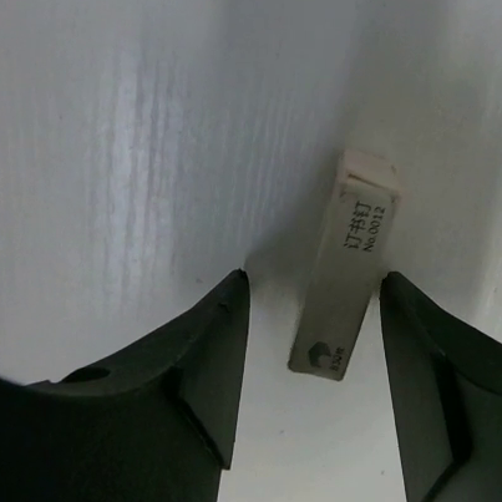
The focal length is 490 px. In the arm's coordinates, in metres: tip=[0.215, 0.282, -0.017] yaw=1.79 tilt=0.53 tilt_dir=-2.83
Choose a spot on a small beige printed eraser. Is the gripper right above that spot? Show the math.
Small beige printed eraser: pixel (345, 284)
Where the gripper would land: (314, 285)
Offset right in the image ~ 0.010 m
Offset up in the image ~ 0.012 m
Image right, in the arm's axes = (cos(yaw), sin(yaw)) = (cos(1.79), sin(1.79)) = (-0.217, 0.976)
Image up, in the arm's axes = (-sin(yaw), cos(yaw)) = (-0.976, -0.217)
Move = offset right * image right + offset up * image up = 0.010 * (-0.217, 0.976) + 0.012 * (-0.976, -0.217) = (-0.014, 0.007) m
Target = tip + move = (0.215, 0.282) + (-0.014, 0.007) = (0.201, 0.289) m
Distance to move = sqrt((-0.014)**2 + 0.007**2) = 0.016 m
Lined up (within 0.02 m)? 0.016 < 0.02, so yes
